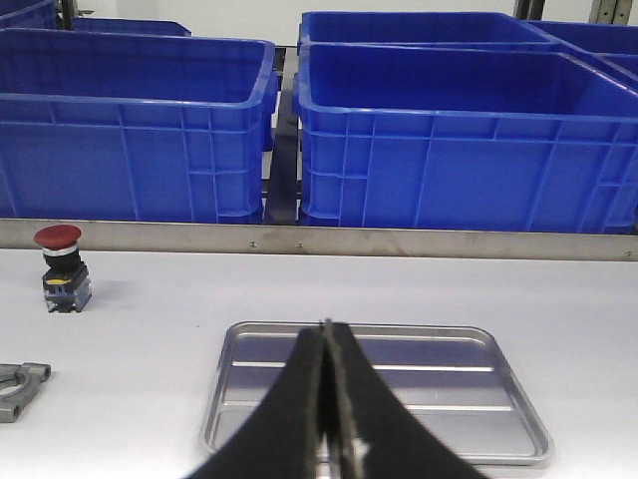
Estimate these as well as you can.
<question>How far off is the silver-grey tray at (439, 390) from the fingertips in each gripper direction?</question>
<answer>Right: 9.2 centimeters, down: 18.4 centimeters, forward: 22.0 centimeters</answer>
